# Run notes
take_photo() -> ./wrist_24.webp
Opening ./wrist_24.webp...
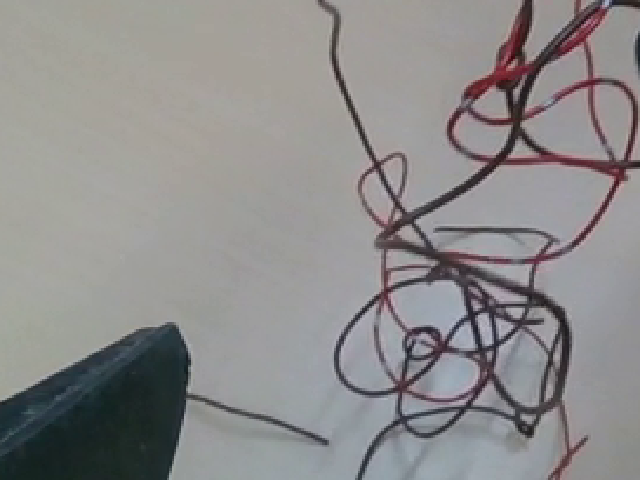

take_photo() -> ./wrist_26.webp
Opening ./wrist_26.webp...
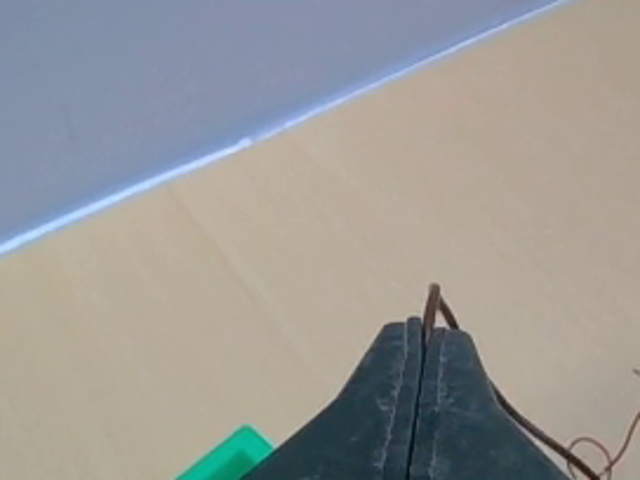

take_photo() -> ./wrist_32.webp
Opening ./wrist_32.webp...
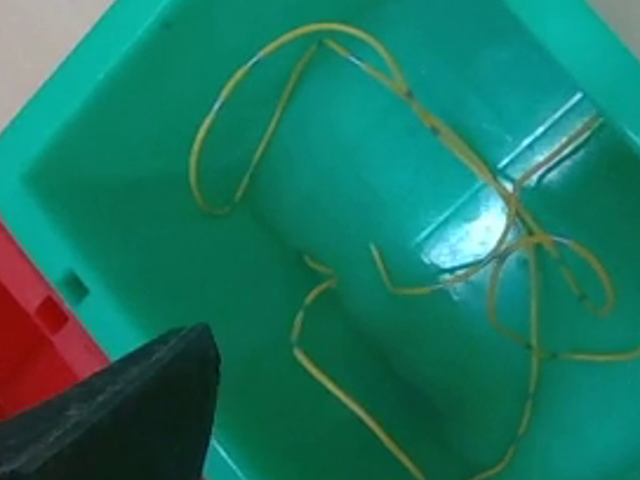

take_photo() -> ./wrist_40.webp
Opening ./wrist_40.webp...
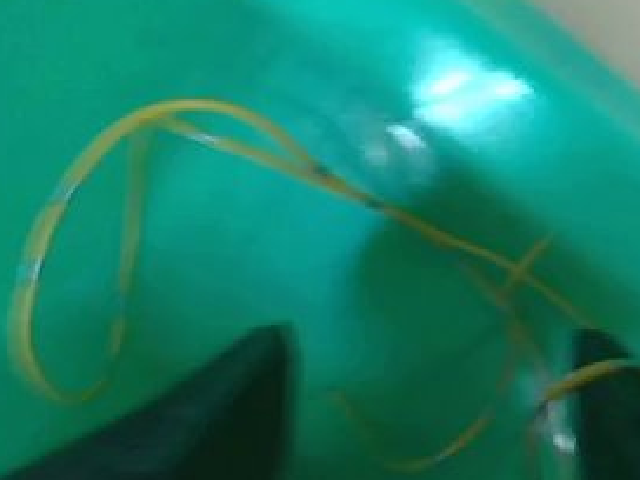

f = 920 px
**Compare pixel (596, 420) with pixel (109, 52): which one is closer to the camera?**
Pixel (596, 420)

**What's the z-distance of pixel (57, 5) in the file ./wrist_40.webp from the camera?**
121 mm

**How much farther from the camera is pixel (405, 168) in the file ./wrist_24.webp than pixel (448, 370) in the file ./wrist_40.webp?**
236 mm

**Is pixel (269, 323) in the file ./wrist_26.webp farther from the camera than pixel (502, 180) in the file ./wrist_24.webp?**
Yes

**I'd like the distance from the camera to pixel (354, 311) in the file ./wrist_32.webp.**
260 mm

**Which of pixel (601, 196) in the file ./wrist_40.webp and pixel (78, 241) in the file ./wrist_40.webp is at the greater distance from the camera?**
Pixel (78, 241) in the file ./wrist_40.webp

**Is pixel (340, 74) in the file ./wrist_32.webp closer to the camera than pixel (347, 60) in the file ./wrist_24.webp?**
Yes

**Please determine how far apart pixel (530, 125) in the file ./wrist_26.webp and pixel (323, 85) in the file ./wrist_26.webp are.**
160 mm

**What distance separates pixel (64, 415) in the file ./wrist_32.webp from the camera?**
110 mm

